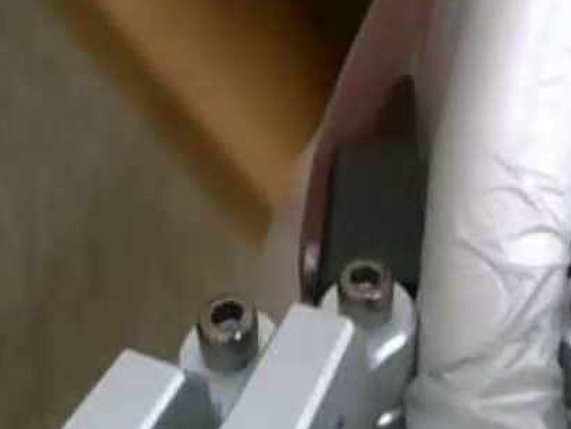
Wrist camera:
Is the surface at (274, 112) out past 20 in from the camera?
yes
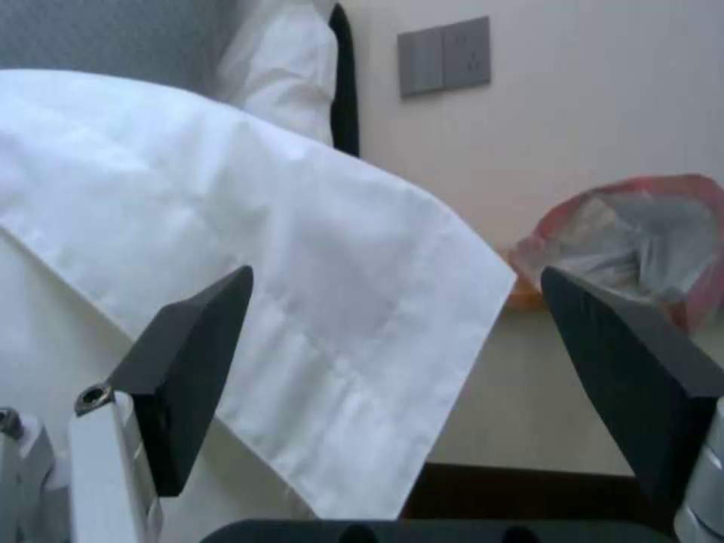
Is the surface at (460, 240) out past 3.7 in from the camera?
yes
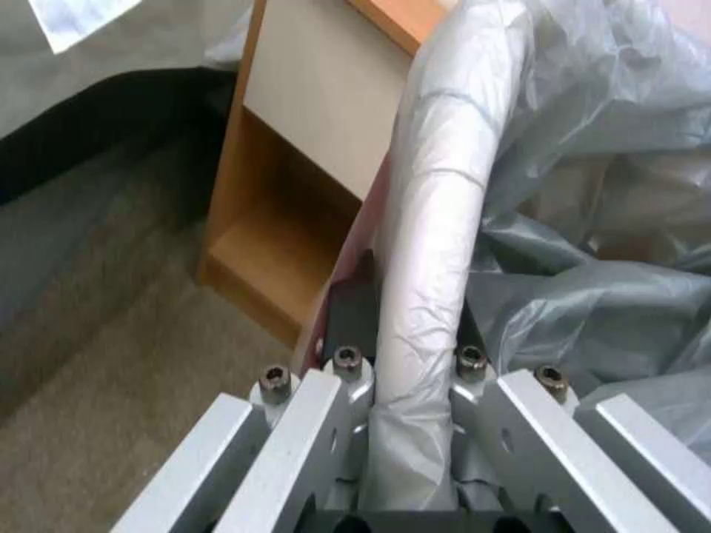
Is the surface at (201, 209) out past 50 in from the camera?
no
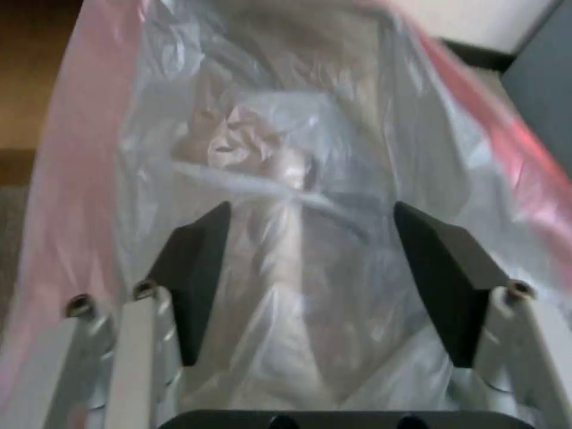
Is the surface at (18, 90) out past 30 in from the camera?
no
